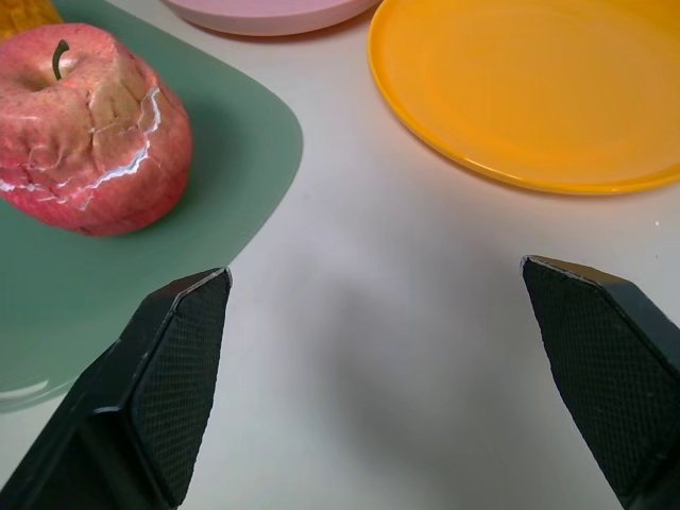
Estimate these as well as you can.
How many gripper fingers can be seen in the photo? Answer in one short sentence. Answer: There are two gripper fingers in view.
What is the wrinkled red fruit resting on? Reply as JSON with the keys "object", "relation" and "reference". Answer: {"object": "red apple", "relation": "on", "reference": "green plate or mat"}
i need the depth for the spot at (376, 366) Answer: 161 millimetres
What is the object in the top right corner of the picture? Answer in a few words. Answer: A yellow-orange plate
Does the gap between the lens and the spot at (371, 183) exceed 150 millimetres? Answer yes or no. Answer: Yes
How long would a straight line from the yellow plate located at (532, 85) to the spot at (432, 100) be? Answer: 59 millimetres
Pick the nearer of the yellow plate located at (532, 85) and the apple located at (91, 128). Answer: The apple
